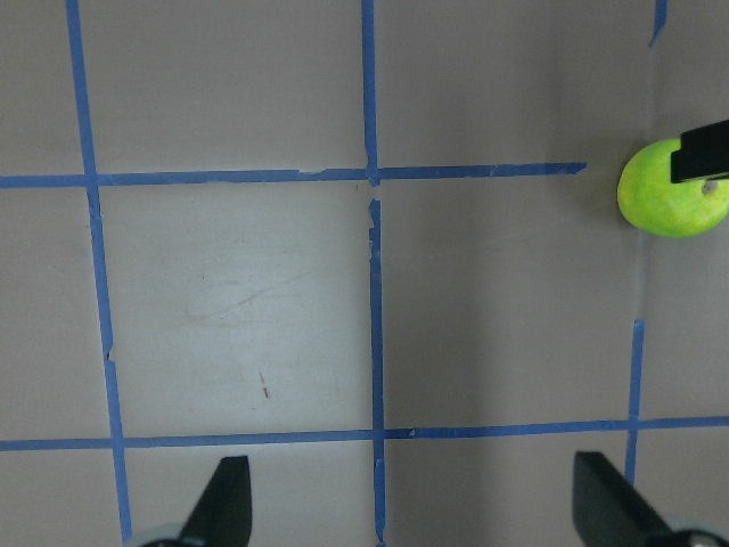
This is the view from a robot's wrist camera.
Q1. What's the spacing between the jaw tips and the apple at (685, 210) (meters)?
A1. 0.348 metres.

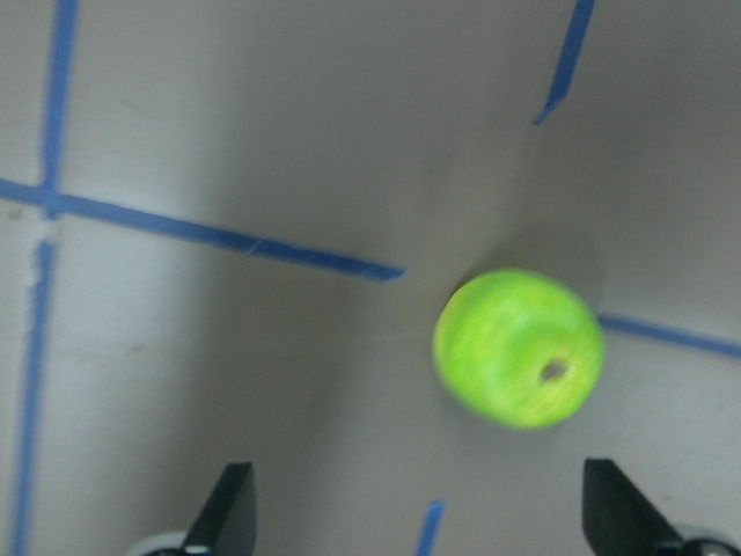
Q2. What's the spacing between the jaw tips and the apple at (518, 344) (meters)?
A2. 0.126 metres.

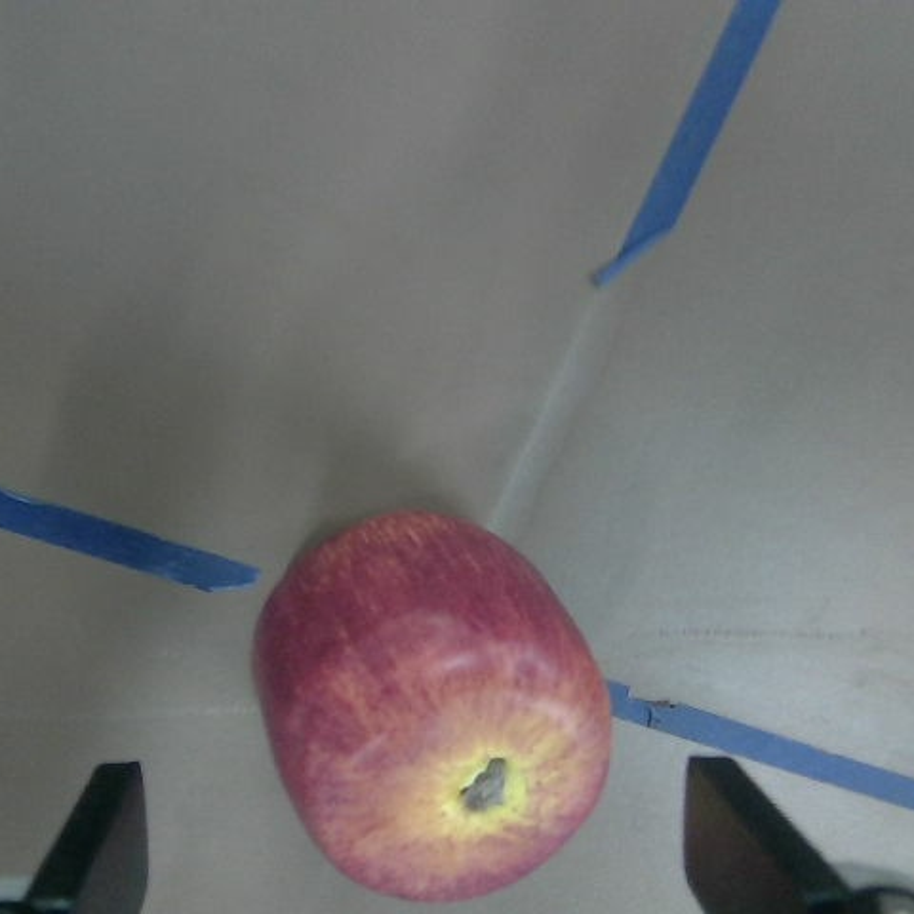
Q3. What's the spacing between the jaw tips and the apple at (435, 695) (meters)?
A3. 0.016 metres.

